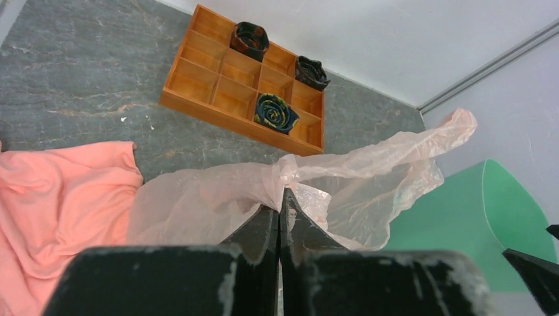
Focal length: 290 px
Prompt: What is the Euclidean distance between the surface at (72, 22) and the surface at (186, 39) (meters)?
Response: 0.197m

Prompt: In three-dimensional space, how far apart are the surface at (314, 67) and the surface at (192, 112) (meters)?
Response: 0.329m

Prompt: How far do you reckon the surface at (111, 68) is from the surface at (521, 43) (meters)?
Response: 1.056m

Prompt: What's the difference between how far the surface at (545, 163) is and how far the surface at (111, 68) is from the camera (meters)?
Response: 0.217m

Prompt: Find which of the surface at (186, 39) and the surface at (314, 67) lies farther from the camera.
Response: the surface at (314, 67)

